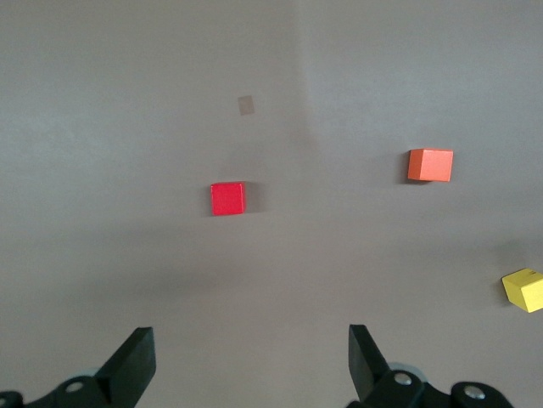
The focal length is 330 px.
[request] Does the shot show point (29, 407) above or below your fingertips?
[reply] Below
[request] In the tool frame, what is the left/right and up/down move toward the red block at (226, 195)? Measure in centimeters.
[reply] Left: 6.4 centimeters / up: 5.1 centimeters
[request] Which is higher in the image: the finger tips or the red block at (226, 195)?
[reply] The red block at (226, 195)
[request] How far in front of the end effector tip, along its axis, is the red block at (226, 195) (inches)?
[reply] 14.0 inches
